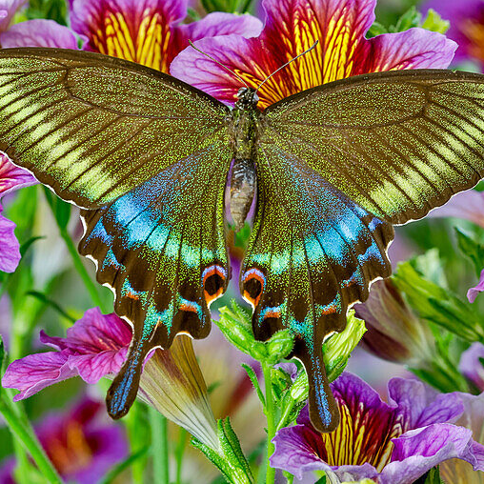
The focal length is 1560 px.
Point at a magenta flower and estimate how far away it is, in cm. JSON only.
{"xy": [300, 31], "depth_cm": 26.8}
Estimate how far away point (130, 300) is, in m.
0.247
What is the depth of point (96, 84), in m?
0.249
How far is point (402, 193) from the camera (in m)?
0.249
